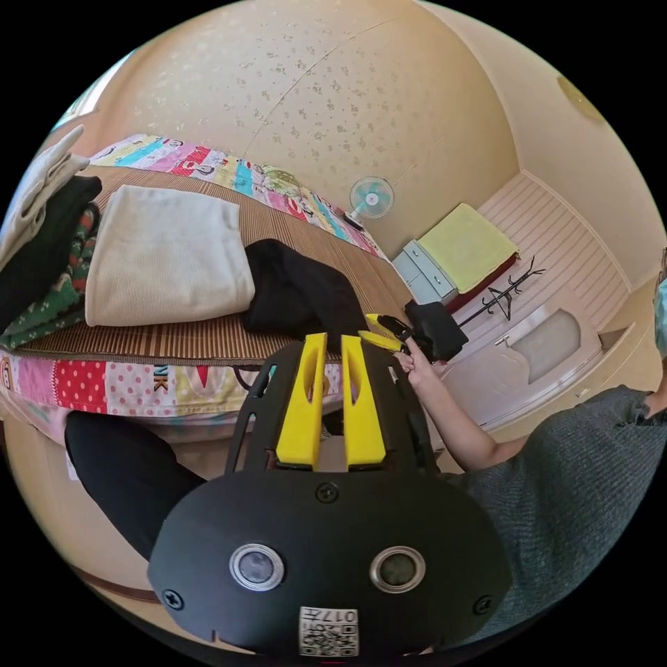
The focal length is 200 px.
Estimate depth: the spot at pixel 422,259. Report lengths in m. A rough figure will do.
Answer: ~2.36 m
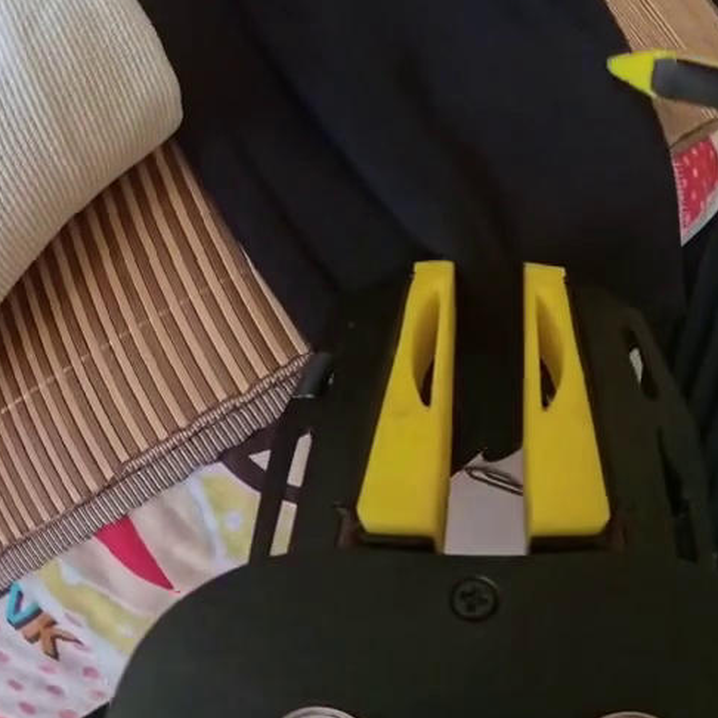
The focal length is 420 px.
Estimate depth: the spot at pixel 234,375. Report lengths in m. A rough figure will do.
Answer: ~0.17 m
